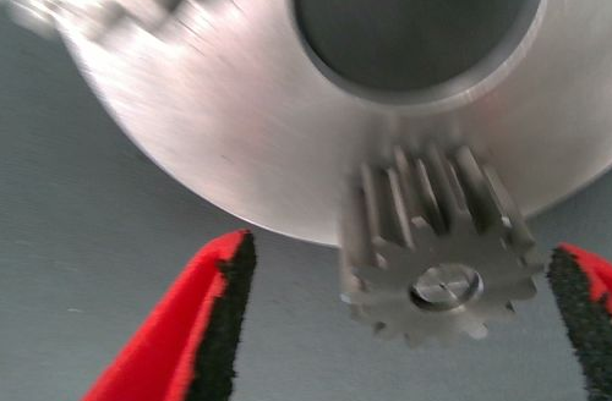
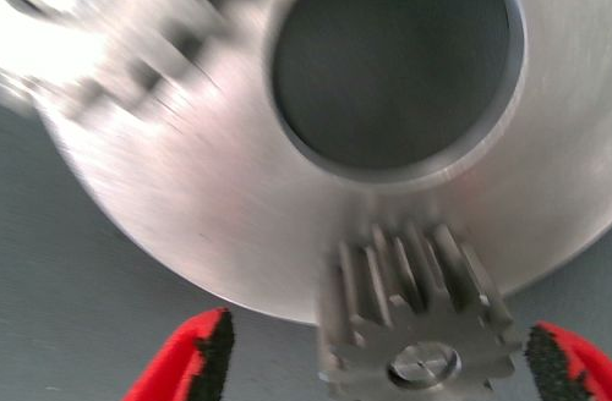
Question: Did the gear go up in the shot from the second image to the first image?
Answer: yes

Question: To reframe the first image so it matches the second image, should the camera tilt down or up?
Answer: up

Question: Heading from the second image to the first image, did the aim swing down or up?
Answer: down

